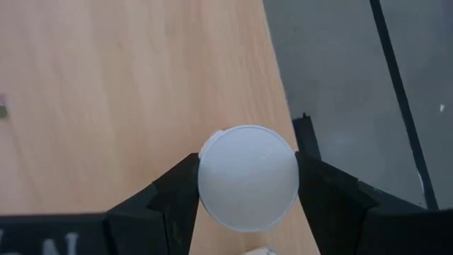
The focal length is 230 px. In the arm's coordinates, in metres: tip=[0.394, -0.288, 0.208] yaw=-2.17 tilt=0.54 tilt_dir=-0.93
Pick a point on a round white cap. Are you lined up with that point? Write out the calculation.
Round white cap: at (249, 168)
Going straight down, the gripper lands at: (247, 168)
Gap right in the image ≈ -0.003 m
Gap up in the image ≈ -0.001 m
Image right, in the arm's axes = (cos(yaw), sin(yaw)) = (cos(-2.17), sin(-2.17)) = (-0.564, -0.826)
Image up, in the arm's axes = (-sin(yaw), cos(yaw)) = (0.826, -0.564)
Move = gap right × image right + gap up × image up = -0.003 × (-0.564, -0.826) + (-0.001) × (0.826, -0.564) = (0.001, 0.003) m
New position = tip + move = (0.394, -0.288) + (0.001, 0.003) = (0.395, -0.285) m
Distance to move = √(0.001² + 0.003²) = 0.003 m
Lined up (within 0.02 m)? 0.003 < 0.02, so yes
